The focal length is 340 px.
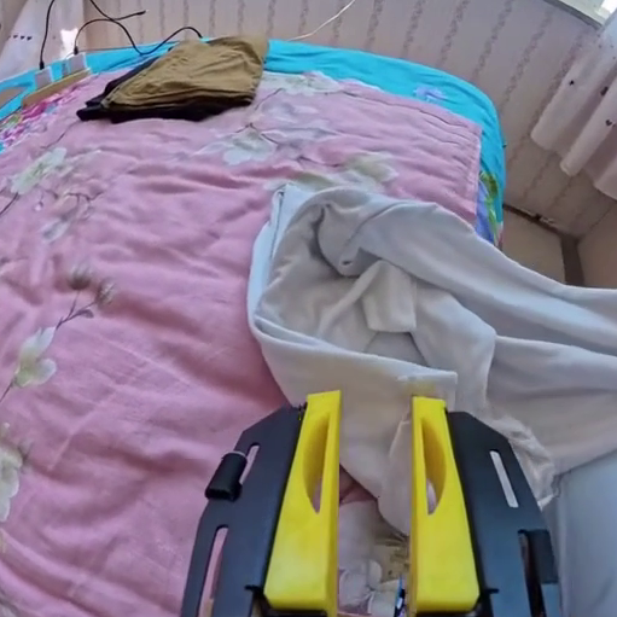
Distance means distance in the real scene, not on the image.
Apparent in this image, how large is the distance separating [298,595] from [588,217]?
171.8cm

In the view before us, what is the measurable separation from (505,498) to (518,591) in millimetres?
25

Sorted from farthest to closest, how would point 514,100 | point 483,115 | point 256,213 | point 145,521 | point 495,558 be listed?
point 514,100
point 483,115
point 256,213
point 145,521
point 495,558

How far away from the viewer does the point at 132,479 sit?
0.185m

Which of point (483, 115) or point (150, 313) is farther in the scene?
point (483, 115)

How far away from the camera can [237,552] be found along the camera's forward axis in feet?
0.201

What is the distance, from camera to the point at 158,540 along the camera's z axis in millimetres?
164

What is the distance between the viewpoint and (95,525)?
0.167m

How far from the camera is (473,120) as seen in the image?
53.3cm

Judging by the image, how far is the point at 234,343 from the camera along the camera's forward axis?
24.2cm

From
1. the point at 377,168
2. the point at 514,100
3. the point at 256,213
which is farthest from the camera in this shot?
the point at 514,100

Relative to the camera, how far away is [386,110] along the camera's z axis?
496 mm

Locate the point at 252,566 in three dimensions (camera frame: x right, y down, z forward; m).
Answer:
(-0.014, 0.052, 0.057)

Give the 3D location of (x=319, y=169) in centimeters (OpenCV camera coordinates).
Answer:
(0.7, -15.6, 37.6)

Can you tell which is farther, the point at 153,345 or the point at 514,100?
the point at 514,100

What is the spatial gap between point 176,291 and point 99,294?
0.233 feet

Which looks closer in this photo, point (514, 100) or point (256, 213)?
point (256, 213)

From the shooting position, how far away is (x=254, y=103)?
49.5cm

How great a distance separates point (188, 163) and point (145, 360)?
256 millimetres

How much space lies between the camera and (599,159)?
89.2 centimetres

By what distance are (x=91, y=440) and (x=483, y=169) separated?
0.539 metres

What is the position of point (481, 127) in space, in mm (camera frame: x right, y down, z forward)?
(276, -335, 515)

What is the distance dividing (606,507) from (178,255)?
0.405m
